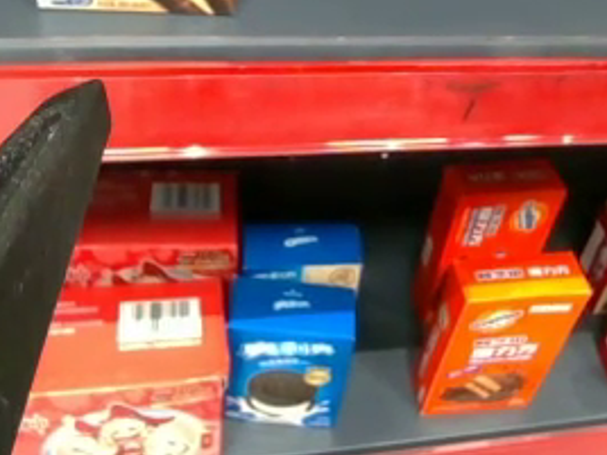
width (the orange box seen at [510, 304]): 11.6cm.
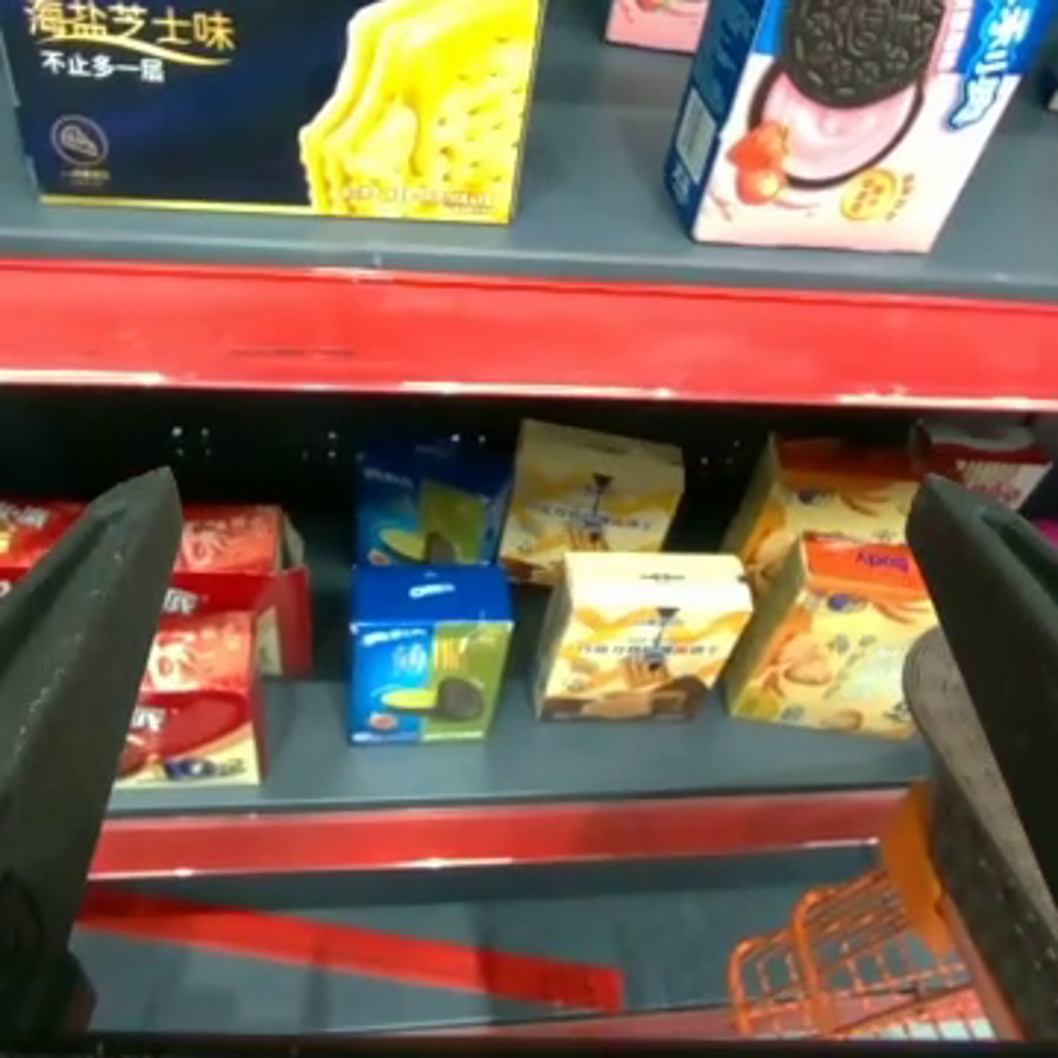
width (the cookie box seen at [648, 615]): 11.8cm.
